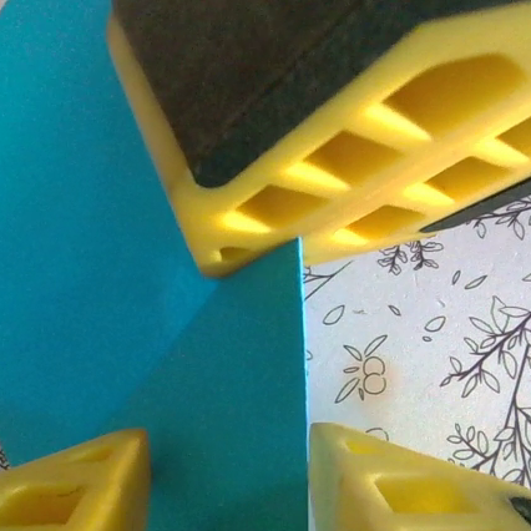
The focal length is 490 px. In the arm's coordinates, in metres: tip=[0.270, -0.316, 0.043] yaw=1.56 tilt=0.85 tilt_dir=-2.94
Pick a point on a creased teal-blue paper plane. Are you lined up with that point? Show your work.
Creased teal-blue paper plane: at (81, 318)
Spot straight below the gripper: (229, 450)
Gap right in the picture ~ -0.035 m
Gap up in the picture ~ 0.029 m
Picture right, in the arm's axes = (cos(yaw), sin(yaw)) = (cos(1.56), sin(1.56)) = (0.011, 1.000)
Picture up, in the arm's axes = (-sin(yaw), cos(yaw)) = (-1.000, 0.011)
Move = gap right * picture right + gap up * picture up = -0.035 * (0.011, 1.000) + 0.029 * (-1.000, 0.011) = (-0.029, -0.035) m
Goal = tip + move = (0.270, -0.316) + (-0.029, -0.035) = (0.241, -0.351) m
Distance to move = sqrt((-0.029)**2 + (-0.035)**2) = 0.045 m
Lined up (within 0.02 m)? 0.045 >= 0.02, so no
